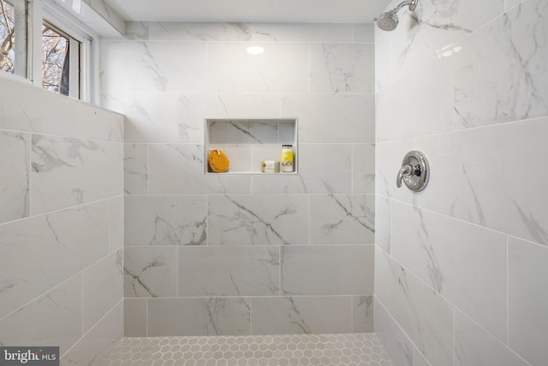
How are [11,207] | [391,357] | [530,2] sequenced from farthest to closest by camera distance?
[391,357]
[11,207]
[530,2]

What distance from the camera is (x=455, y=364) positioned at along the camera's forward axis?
40.6 inches

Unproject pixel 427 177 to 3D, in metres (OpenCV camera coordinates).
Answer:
(0.62, -0.02, 1.18)

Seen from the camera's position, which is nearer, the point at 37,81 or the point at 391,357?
the point at 37,81

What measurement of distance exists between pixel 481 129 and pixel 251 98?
1153 millimetres

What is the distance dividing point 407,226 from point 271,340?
3.25 ft

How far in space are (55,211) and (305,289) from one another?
130 centimetres

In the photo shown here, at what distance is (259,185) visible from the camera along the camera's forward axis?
1.70m

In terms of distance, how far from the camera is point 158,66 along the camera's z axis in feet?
5.49

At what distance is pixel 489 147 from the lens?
868 millimetres

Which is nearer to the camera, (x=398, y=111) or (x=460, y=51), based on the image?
(x=460, y=51)

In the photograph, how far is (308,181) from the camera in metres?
1.70

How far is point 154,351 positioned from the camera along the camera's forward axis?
1.57 metres

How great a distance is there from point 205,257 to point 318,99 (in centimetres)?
113

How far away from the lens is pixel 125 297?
1.70 meters

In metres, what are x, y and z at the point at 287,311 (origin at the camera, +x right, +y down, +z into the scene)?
(0.08, 0.76, 1.72)

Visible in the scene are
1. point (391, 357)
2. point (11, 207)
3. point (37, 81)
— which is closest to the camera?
point (11, 207)

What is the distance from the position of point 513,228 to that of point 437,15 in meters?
0.83

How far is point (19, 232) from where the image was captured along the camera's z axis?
0.99 meters

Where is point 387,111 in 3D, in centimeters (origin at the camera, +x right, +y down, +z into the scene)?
(60, -38, 155)

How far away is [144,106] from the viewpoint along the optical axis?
1.67m

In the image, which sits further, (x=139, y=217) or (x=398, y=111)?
(x=139, y=217)

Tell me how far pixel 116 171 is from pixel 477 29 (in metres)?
1.72
